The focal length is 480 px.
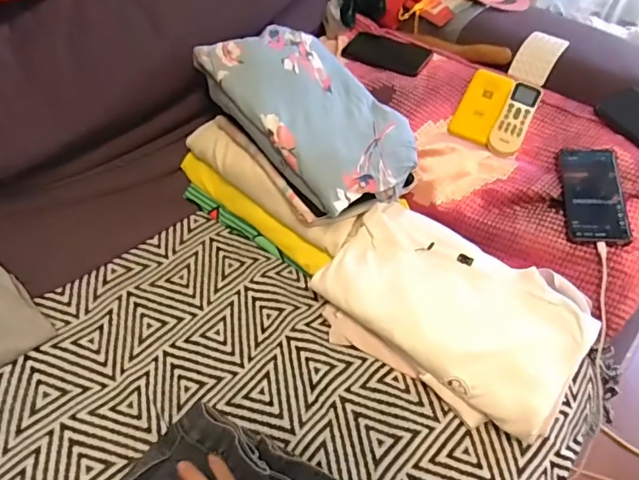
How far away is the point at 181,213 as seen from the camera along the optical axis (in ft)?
2.57

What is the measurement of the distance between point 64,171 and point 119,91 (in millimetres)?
141

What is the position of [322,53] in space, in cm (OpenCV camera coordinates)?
(0.4, -26.8, 70.0)

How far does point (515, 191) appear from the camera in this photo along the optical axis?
689 mm

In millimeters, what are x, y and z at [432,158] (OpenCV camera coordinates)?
(178, -127, 756)

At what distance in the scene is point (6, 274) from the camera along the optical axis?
640 mm

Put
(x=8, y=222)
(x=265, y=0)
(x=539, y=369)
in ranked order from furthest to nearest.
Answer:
(x=265, y=0), (x=8, y=222), (x=539, y=369)

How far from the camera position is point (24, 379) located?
0.59 m

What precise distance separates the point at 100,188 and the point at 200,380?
12.95 inches

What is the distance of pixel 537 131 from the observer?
0.77 metres

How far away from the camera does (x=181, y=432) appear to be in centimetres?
54.0

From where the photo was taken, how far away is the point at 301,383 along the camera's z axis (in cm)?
59.5

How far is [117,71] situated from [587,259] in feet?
2.31

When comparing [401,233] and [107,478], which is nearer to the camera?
[107,478]

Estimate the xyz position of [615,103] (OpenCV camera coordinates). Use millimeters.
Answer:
(489, -225, 796)

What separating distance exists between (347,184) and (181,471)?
0.39 m

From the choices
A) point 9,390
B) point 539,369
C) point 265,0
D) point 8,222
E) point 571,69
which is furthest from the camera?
point 571,69

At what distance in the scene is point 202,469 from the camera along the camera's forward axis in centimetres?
52.9

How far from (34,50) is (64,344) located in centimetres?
38.6

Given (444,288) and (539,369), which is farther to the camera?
(444,288)

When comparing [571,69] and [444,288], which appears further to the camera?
[571,69]

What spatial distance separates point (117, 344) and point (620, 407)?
3.694ft

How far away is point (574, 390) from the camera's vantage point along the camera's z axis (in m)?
0.60
